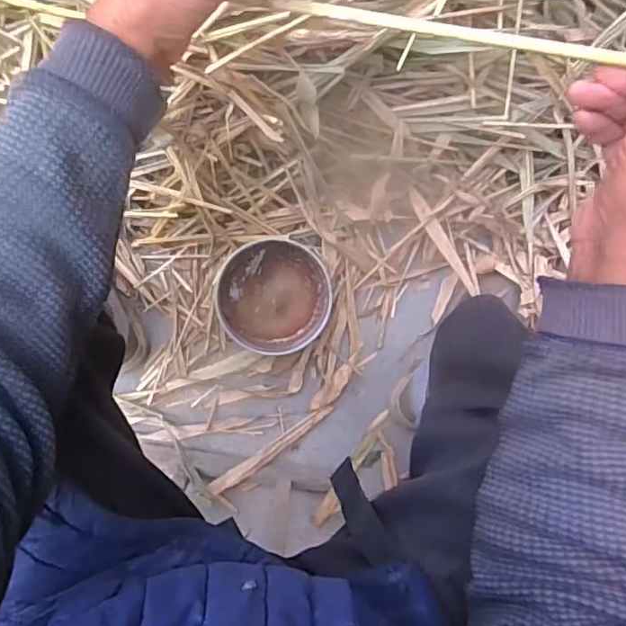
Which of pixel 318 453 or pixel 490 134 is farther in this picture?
pixel 318 453

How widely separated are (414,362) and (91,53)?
676 mm

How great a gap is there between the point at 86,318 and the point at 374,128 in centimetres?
51.7

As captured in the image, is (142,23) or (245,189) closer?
(142,23)

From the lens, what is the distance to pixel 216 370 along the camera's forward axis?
0.832 m

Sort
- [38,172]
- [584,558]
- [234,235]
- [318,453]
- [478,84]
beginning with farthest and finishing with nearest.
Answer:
[318,453] > [234,235] > [478,84] > [584,558] > [38,172]

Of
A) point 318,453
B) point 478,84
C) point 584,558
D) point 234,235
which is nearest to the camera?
point 584,558

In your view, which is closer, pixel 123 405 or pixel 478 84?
pixel 478 84

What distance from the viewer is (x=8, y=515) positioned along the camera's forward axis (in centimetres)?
25.5

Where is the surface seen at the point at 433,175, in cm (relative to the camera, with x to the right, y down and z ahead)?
(16.0, -18.8, 75.1)

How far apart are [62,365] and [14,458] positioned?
0.057 meters

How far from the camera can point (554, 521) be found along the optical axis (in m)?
0.320

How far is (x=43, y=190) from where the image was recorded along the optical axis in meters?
0.275

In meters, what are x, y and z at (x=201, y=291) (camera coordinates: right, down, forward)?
(-0.173, -0.033, 0.814)

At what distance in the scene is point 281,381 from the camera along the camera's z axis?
0.846 metres

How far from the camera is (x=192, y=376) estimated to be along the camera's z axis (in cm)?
82.8

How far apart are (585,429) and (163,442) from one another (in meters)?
0.667

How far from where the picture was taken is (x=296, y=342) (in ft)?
2.629

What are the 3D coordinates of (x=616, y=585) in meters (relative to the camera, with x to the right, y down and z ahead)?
(0.159, 0.144, 0.307)

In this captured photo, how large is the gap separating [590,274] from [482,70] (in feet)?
1.568

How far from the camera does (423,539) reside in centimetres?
43.6

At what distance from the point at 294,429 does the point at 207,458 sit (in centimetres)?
14.2

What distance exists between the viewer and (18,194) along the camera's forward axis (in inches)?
10.57
